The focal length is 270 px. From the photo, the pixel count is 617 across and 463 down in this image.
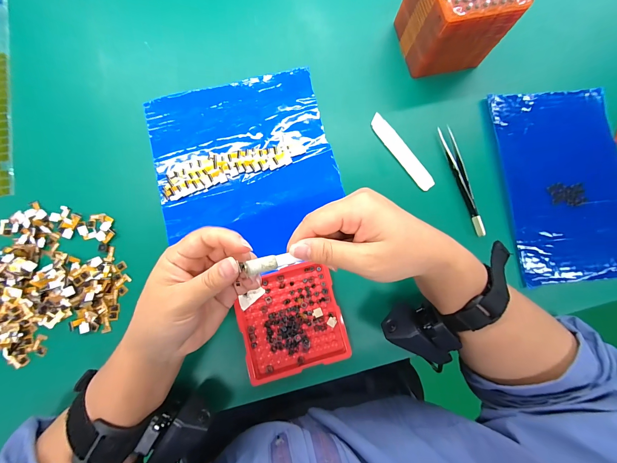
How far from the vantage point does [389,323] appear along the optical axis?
0.792 ft

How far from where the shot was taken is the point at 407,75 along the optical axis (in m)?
0.335

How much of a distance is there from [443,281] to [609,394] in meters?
0.155

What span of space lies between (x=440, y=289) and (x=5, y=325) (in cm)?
40.1

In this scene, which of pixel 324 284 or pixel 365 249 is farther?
pixel 324 284

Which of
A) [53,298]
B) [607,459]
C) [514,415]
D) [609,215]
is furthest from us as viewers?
[609,215]

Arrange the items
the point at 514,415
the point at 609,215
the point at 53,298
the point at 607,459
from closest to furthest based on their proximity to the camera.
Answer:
the point at 607,459, the point at 514,415, the point at 53,298, the point at 609,215

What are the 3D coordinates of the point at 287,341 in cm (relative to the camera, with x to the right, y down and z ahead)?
(-2.1, 10.9, 27.3)

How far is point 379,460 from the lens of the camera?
218 millimetres

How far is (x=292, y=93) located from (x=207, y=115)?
10.2 cm

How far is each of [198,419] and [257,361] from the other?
0.214ft

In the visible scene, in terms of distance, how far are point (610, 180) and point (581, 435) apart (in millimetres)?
275

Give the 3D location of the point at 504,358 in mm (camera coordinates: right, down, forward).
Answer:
(161, 105, 226)

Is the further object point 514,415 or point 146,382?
point 514,415

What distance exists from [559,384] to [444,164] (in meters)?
0.223

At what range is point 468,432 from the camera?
0.237 m

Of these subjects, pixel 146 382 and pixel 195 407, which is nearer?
pixel 146 382

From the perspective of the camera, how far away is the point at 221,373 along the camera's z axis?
0.271 metres

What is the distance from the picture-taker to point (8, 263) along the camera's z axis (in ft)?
0.908

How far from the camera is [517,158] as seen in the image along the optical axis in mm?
313

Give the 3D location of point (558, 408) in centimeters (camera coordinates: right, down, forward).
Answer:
(19.9, 14.1, 21.8)

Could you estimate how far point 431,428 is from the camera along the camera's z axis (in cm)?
25.7

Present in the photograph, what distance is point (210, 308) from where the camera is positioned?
0.745 feet
